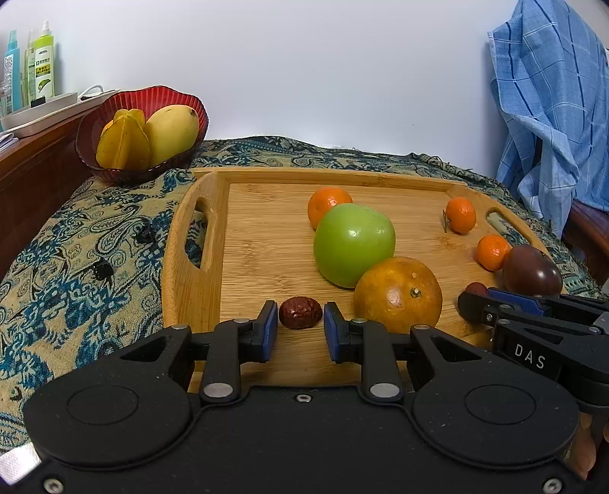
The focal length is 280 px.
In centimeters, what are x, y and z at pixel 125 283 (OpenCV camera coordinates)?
(-14.0, 3.4, 19.1)

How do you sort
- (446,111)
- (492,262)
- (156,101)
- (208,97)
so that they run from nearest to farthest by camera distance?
(492,262) < (156,101) < (208,97) < (446,111)

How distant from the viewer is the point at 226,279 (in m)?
0.202

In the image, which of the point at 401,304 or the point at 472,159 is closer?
the point at 401,304

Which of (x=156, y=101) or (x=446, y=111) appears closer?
(x=156, y=101)

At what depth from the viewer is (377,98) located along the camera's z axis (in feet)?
1.903

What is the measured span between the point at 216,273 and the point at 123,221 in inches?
5.69

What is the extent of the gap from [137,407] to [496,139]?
0.915 metres

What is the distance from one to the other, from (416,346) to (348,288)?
0.394ft

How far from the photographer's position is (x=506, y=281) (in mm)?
204

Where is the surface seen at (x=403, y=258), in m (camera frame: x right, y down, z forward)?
(0.059, 0.011, 0.160)

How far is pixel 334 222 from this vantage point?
0.614ft

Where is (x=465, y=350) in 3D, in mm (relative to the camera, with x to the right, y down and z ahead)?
(52, 36, 75)

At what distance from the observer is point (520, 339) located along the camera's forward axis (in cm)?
10.3

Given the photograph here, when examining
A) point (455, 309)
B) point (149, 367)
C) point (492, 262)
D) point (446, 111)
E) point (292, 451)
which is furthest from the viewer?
point (446, 111)

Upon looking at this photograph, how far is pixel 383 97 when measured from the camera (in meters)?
0.579

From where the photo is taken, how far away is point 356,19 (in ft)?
1.531

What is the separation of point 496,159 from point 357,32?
1.802ft

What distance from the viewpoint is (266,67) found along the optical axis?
20.49 inches

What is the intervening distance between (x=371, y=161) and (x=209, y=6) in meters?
0.478

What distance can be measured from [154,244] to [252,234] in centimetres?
9.0

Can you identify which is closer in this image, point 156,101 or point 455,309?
point 455,309

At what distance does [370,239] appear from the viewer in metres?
0.181
